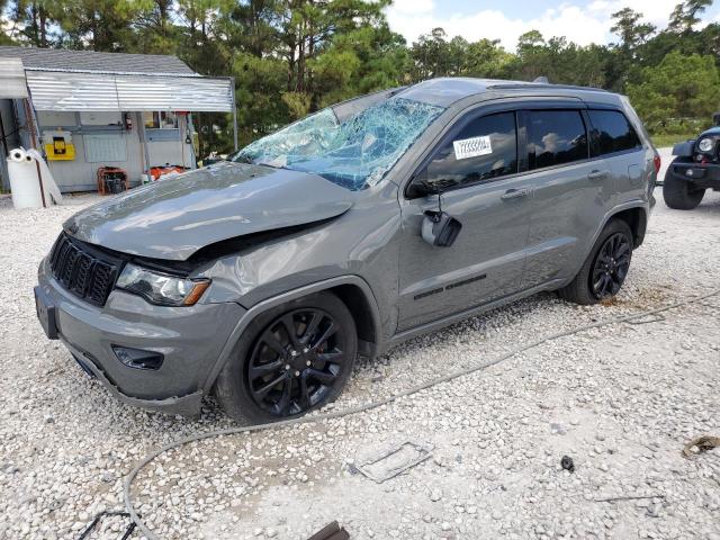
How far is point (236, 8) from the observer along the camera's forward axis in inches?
683

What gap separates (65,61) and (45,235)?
24.6 feet

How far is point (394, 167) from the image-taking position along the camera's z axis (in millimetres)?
2910

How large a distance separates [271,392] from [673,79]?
32424mm

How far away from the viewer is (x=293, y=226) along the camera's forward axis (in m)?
2.53

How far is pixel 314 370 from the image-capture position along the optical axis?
280 cm

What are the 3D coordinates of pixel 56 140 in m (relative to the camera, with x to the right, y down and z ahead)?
(-6.58, -2.82, 11.47)

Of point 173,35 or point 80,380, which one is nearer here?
point 80,380

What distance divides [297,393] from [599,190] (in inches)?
108

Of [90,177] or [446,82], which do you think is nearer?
[446,82]

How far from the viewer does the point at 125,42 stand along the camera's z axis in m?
19.2

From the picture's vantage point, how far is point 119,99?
34.6 ft

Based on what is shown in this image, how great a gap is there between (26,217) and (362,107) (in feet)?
24.4

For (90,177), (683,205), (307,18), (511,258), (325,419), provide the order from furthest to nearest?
(307,18) > (90,177) > (683,205) > (511,258) > (325,419)

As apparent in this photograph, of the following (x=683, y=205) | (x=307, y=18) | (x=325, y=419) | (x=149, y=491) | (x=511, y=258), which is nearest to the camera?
(x=149, y=491)

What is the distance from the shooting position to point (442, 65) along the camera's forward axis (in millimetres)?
44125

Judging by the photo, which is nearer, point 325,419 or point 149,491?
point 149,491

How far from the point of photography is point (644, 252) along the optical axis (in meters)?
6.19

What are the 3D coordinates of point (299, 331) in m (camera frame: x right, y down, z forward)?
(-0.31, 0.31, 2.71)

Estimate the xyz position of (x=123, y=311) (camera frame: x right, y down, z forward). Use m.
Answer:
(-1.04, 0.18, 2.32)

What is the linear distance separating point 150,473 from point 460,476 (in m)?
1.42

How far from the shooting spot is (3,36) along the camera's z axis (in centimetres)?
2017

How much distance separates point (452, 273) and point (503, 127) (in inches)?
39.6
